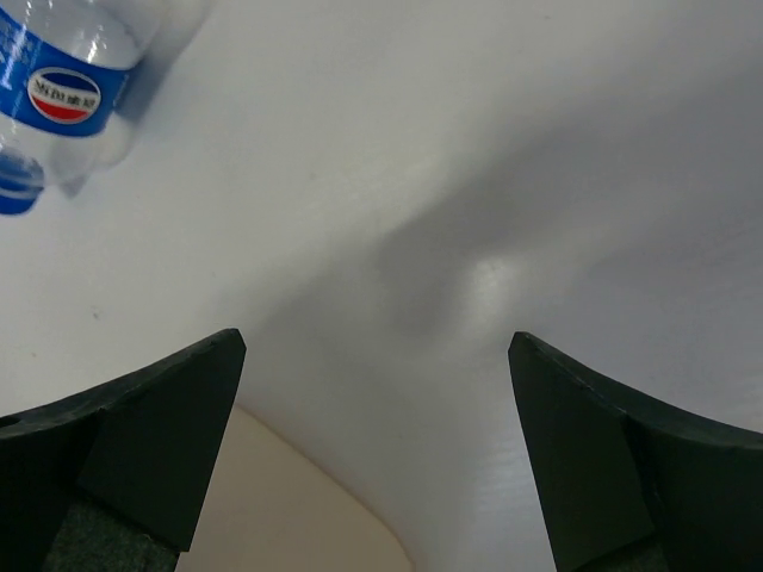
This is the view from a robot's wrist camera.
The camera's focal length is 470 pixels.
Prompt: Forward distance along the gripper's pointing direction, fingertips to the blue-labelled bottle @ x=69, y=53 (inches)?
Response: 4.4 inches

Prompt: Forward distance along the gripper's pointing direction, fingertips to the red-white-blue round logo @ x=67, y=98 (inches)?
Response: 4.3 inches

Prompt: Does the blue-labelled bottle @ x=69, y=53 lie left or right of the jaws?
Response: Left

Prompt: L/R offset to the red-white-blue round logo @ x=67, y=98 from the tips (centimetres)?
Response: 13.7 centimetres to the left

